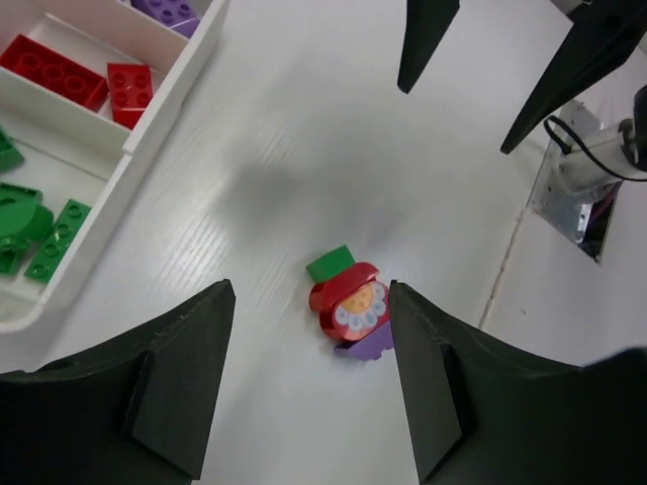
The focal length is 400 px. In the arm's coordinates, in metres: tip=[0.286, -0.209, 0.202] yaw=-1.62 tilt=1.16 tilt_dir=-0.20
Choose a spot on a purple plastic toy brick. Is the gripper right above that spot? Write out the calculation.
Purple plastic toy brick: at (183, 17)
Where the gripper would land: (241, 324)
Error right in the picture: about -0.066 m
Error up in the picture: about 0.243 m
Picture right, in the arm's axes = (cos(yaw), sin(yaw)) = (cos(-1.62), sin(-1.62)) = (-0.049, -0.999)
Picture up, in the arm's axes = (-sin(yaw), cos(yaw)) = (0.999, -0.049)
Move = error right * picture right + error up * picture up = -0.066 * (-0.049, -0.999) + 0.243 * (0.999, -0.049) = (0.246, 0.054) m
Goal = tip + move = (0.286, -0.209) + (0.246, 0.054) = (0.532, -0.155) m
Length of the move = sqrt(0.246^2 + 0.054^2) = 0.252 m
Lined up (within 0.02 m)? 0.252 >= 0.02, so no
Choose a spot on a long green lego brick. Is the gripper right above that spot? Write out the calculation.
Long green lego brick: at (48, 258)
Where the gripper would land: (241, 324)
Error right in the picture: about -0.141 m
Error up in the picture: about 0.043 m
Picture right, in the arm's axes = (cos(yaw), sin(yaw)) = (cos(-1.62), sin(-1.62)) = (-0.049, -0.999)
Picture up, in the arm's axes = (-sin(yaw), cos(yaw)) = (0.999, -0.049)
Move = error right * picture right + error up * picture up = -0.141 * (-0.049, -0.999) + 0.043 * (0.999, -0.049) = (0.050, 0.139) m
Goal = tip + move = (0.286, -0.209) + (0.050, 0.139) = (0.336, -0.070) m
Length of the move = sqrt(0.050^2 + 0.139^2) = 0.148 m
Lined up (within 0.02 m)? 0.148 >= 0.02, so no
